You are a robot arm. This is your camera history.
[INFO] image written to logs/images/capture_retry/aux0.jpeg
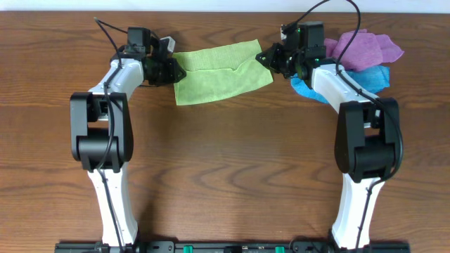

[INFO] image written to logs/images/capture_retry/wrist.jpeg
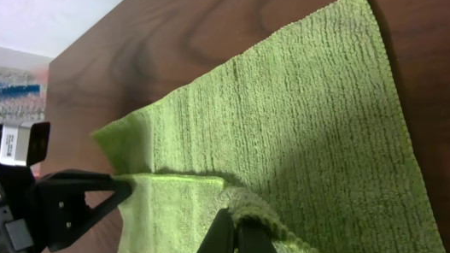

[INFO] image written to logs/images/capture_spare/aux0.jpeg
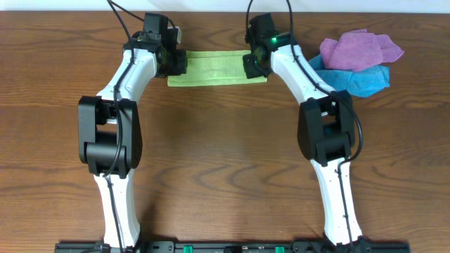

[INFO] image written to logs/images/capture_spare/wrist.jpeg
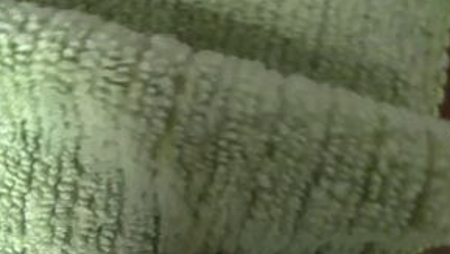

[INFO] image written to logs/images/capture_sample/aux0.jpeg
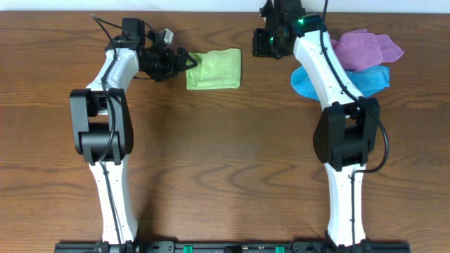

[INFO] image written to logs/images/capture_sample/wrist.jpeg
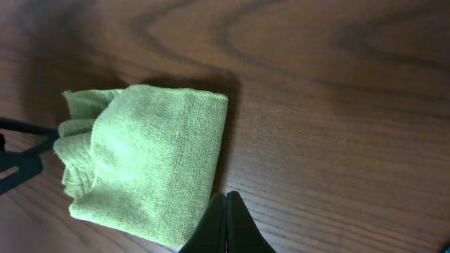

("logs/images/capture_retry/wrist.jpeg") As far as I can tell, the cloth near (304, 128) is sixteen centimetres from the camera.
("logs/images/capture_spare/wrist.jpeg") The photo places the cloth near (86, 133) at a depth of nine centimetres.
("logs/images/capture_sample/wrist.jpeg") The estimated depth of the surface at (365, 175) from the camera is seventeen centimetres.
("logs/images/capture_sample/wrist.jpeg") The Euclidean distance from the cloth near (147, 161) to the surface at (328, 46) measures seventeen centimetres.
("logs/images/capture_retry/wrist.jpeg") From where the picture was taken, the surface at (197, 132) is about twenty-four centimetres away.
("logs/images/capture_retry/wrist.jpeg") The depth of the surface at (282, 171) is seventeen centimetres.
